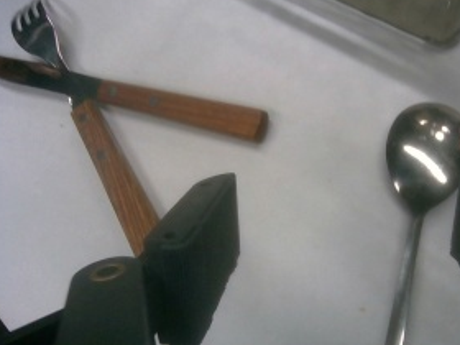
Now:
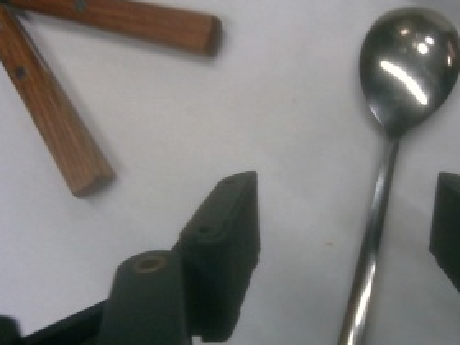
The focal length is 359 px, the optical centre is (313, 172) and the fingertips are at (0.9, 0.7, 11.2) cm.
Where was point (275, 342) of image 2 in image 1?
out of view
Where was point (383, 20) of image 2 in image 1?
[405, 112]
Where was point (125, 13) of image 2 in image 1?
[189, 108]
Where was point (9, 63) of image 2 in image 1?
[92, 147]
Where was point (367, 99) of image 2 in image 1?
[392, 178]
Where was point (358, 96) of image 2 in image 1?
[385, 177]
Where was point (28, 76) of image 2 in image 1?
[107, 158]
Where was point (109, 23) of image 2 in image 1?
[176, 116]
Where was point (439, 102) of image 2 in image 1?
[457, 182]
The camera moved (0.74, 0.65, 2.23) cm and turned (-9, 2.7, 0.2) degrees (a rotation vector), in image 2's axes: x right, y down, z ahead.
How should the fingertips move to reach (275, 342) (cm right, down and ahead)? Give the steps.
Match in image 1: out of view, so can't triangulate
Depth by eye ≈ 13.6 cm
Right of the camera = (x - centre x) × depth / focal length = (275 - 313) × 13.6 / 359 = -1.4 cm
Down from the camera = (y - centre y) × depth / focal length = (342 - 172) × 13.6 / 359 = 6.4 cm
Offset = (right, down, depth) - fingertips = (-1.4, 6.4, 13.6) - (0.9, 0.7, 11.2) = (-2.3, 5.7, 2.4) cm
Between the fingers? no
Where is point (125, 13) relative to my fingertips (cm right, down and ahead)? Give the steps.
Match in image 1: (189, 108)
Lens distortion: small
Without the rotation = (189, 108) rotated by (9, -2.7, -0.2) degrees = (164, 46)
Shift in x = 164 - 125 = 39 px
Pixels from centre = 164 - 313 = -149 px
Depth = (focal length × move right - pixels from centre × move ahead) / shift = (359 × 0.74 - (-149) × 2.23) / 39 = (265.66 - (-332.27)) / 39 = 597.93 / 39 = 15.3 cm
Right of the camera = (x - centre x) × depth / focal length = (125 - 313) × 15.3 / 359 = -8.0 cm
Down from the camera = (y - centre y) × depth / focal length = (13 - 172) × 15.3 / 359 = -6.8 cm
Offset = (right, down, depth) - fingertips = (-8.0, -6.8, 15.3) - (0.9, 0.7, 11.2) = (-8.9, -7.5, 4.1) cm
Between the fingers? no
